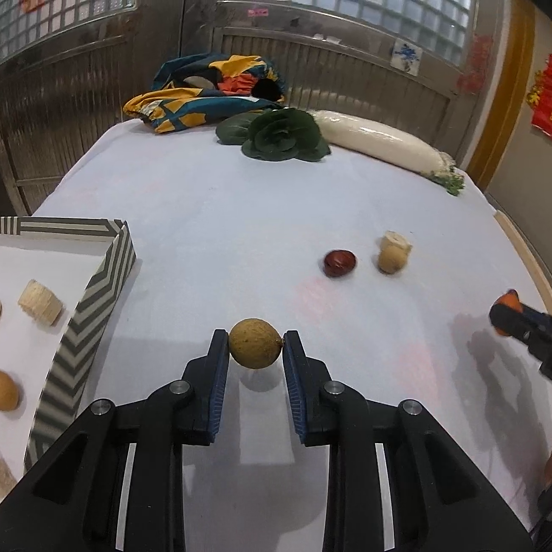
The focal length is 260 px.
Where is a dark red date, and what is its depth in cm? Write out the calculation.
Pixel: (339, 263)
Edges: (339, 249), (339, 277)
Span in pixels = 277 - 249 = 28 px
True span: about 2.1 cm
Depth = focal length * true span / span in pixels = 260 * 2.1 / 28 = 19.5 cm
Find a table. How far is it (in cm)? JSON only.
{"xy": [215, 221], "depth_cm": 22.9}
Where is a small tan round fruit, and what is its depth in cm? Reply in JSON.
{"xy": [256, 349], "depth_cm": 11.1}
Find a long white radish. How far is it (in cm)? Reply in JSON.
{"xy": [381, 140], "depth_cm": 37.8}
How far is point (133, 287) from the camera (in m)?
0.172
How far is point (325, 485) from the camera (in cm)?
10.1
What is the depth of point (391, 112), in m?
0.508
